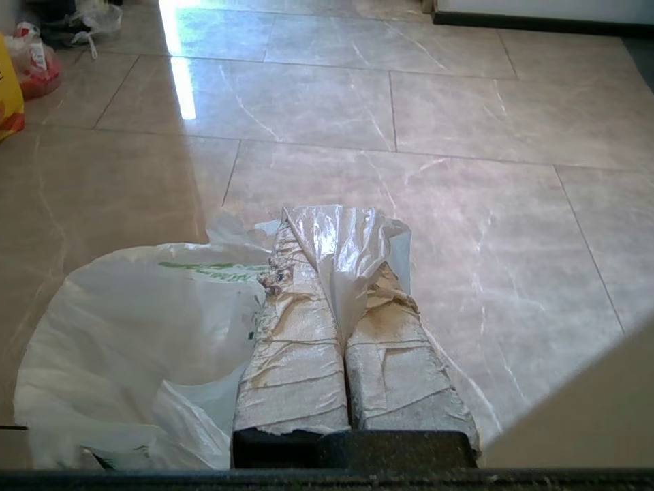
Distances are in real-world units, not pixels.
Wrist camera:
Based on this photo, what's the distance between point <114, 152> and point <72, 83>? 0.39 metres
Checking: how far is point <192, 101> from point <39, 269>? 0.66 metres
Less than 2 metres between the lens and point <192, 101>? Yep
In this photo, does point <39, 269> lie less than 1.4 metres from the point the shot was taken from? Yep
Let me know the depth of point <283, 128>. 1.22 metres
